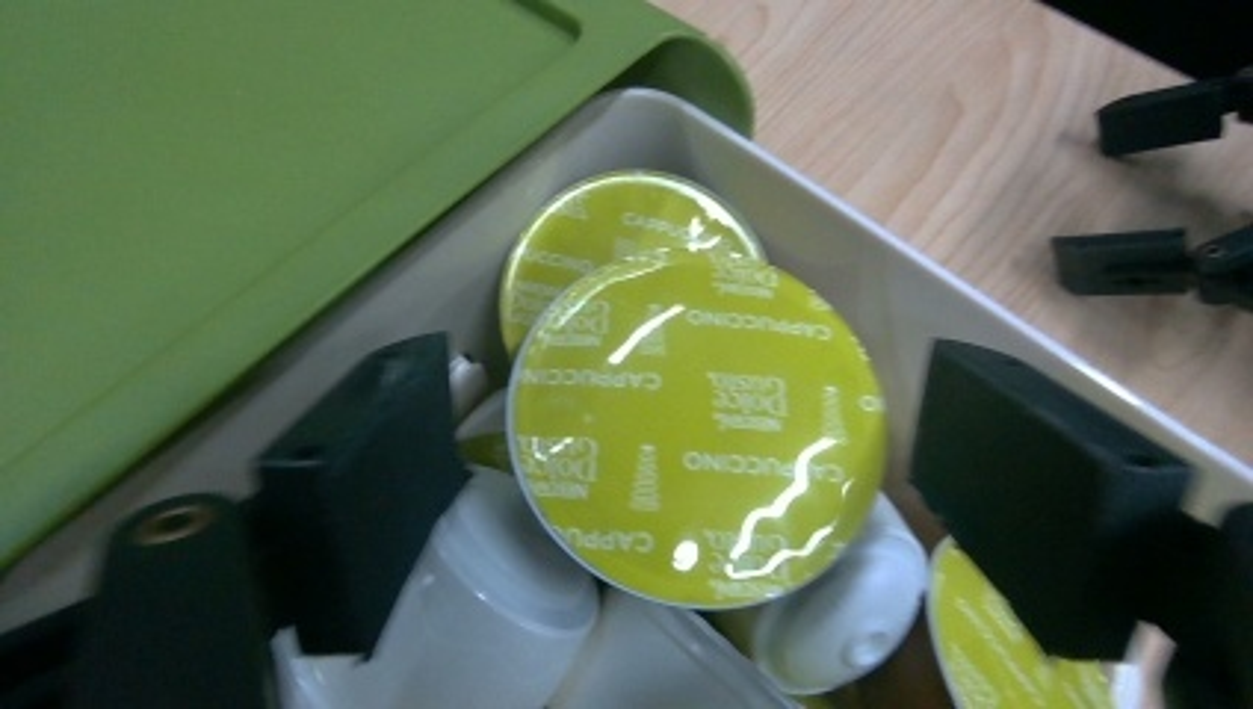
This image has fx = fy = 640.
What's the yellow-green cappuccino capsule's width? 0.053 m
